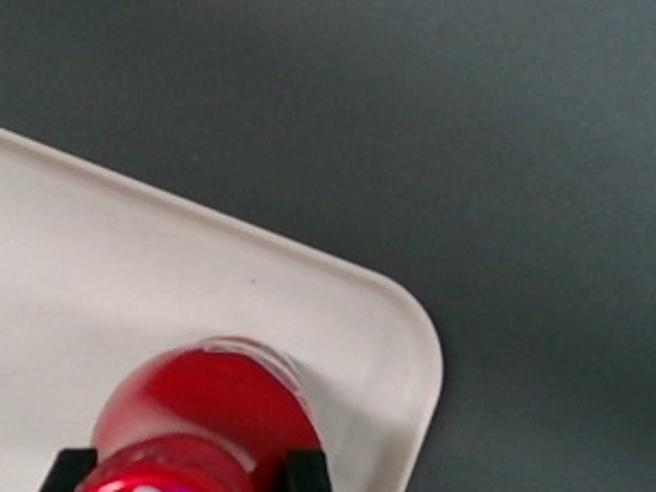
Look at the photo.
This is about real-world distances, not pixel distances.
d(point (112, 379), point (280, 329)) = 63 mm
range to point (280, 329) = 306 mm
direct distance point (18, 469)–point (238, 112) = 151 mm
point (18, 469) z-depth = 291 mm
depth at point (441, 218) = 316 mm
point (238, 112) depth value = 309 mm
